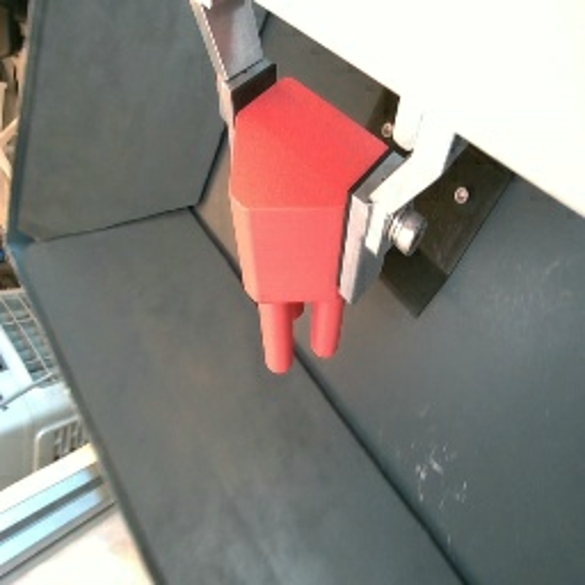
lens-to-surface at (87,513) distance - 38.3 centimeters
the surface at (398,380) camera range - 33.3 centimeters
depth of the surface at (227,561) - 32.3 centimeters
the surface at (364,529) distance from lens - 32.5 centimeters
